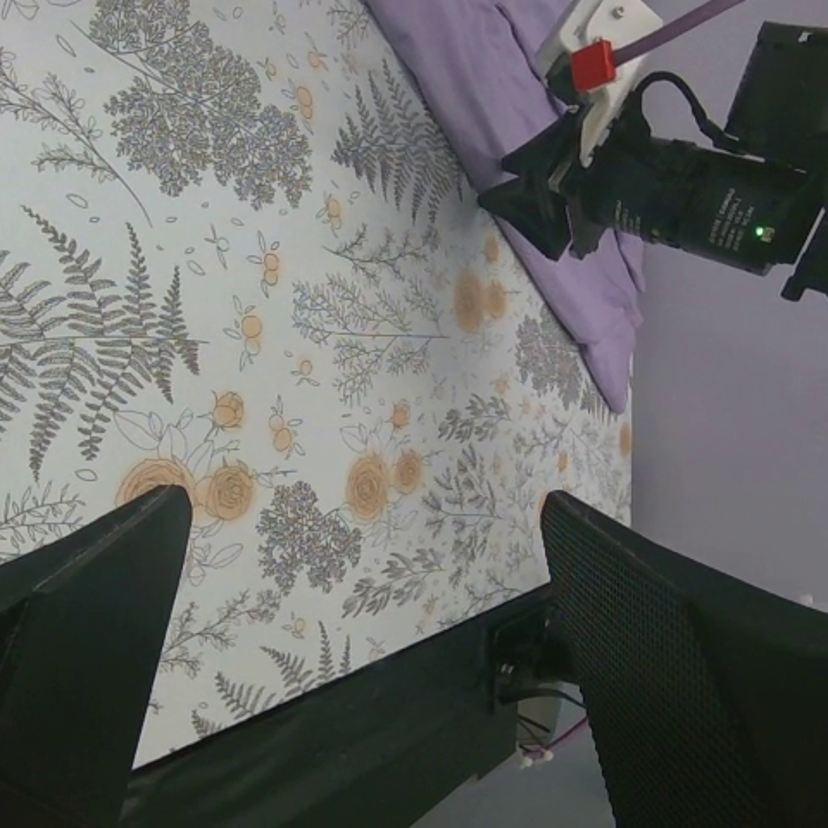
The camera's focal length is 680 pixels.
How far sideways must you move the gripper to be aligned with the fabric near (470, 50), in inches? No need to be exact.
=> Close to 3 in right.
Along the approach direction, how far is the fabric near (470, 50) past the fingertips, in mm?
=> 425 mm more.
